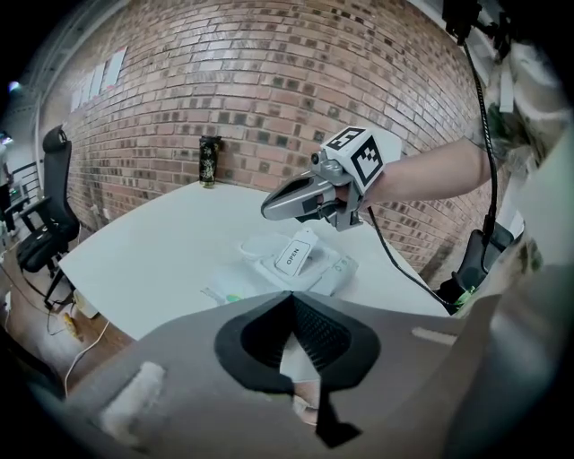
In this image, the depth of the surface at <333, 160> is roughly 0.185 metres.
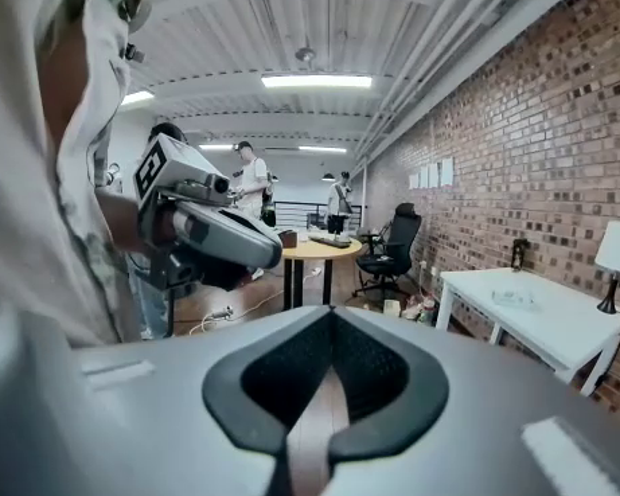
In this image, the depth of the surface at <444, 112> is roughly 1.600 metres.
